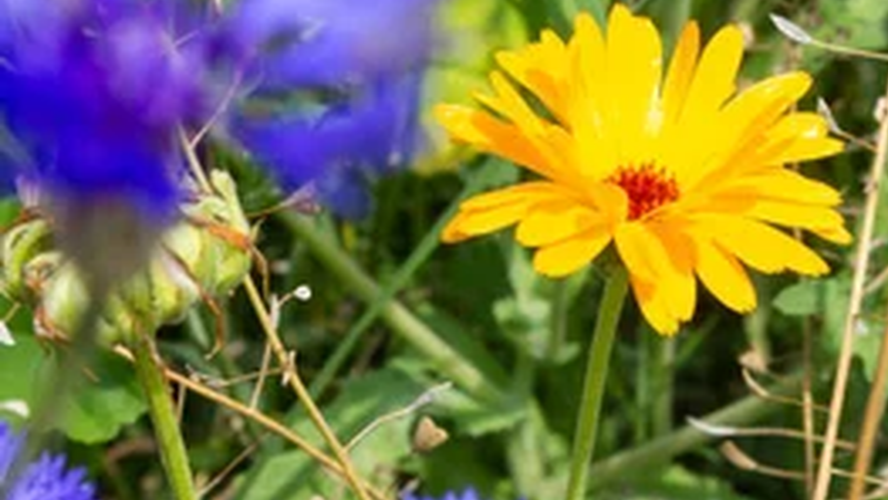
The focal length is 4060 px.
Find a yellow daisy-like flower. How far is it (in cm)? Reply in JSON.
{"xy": [649, 163], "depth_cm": 54.3}
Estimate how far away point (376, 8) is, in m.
0.451
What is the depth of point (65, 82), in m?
0.396
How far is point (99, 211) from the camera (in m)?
0.378
